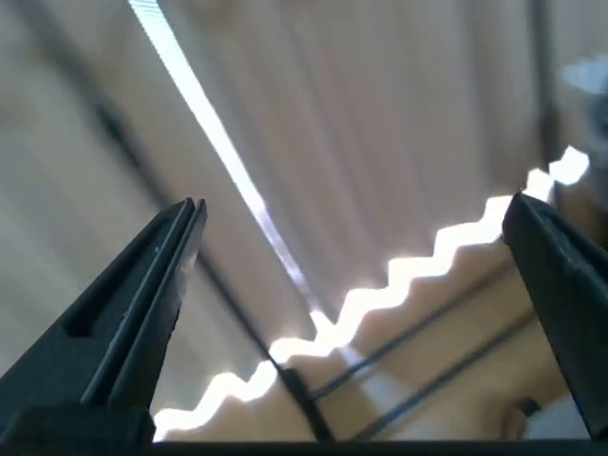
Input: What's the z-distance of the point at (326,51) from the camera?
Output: Its depth is about 84.8 centimeters.
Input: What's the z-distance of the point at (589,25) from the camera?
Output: Its depth is about 106.9 centimeters.
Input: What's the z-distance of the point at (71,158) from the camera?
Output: Its depth is about 76.7 centimeters.
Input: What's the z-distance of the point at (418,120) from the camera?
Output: Its depth is about 99.8 centimeters.
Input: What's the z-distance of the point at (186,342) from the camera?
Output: Its depth is about 104.9 centimeters.
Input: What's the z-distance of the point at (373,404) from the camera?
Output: Its depth is about 99.6 centimeters.
